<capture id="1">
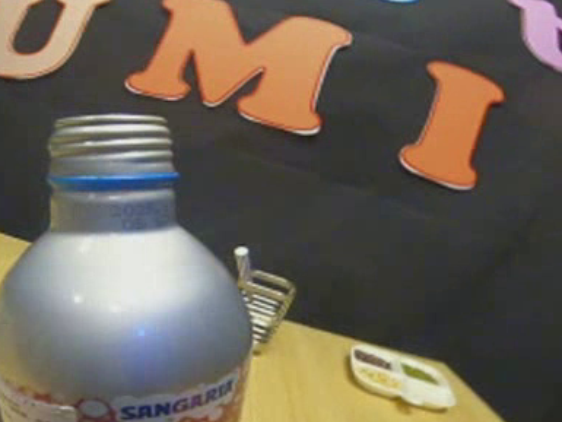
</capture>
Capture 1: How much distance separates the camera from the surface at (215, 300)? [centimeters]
Judging by eye, the surface at (215, 300) is 10.2 cm from the camera.

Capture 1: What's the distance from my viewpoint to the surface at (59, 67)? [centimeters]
The depth of the surface at (59, 67) is 81.8 cm.

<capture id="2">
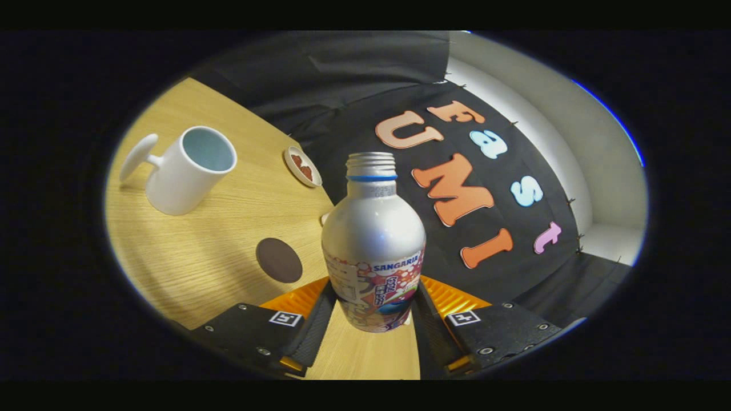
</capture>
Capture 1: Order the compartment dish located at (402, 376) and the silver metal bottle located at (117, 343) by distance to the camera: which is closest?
From the camera's viewpoint, the closer of the compartment dish located at (402, 376) and the silver metal bottle located at (117, 343) is the silver metal bottle.

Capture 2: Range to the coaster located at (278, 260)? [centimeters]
Along the camera's viewing axis, the coaster located at (278, 260) is 28.0 cm out.

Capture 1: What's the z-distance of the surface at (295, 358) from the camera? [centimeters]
From where the picture was taken, the surface at (295, 358) is about 61.8 cm away.

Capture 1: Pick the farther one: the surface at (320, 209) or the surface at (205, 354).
Of the two, the surface at (320, 209) and the surface at (205, 354), the farther is the surface at (320, 209).

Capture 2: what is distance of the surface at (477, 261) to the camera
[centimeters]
The surface at (477, 261) is at a depth of 73.5 cm.

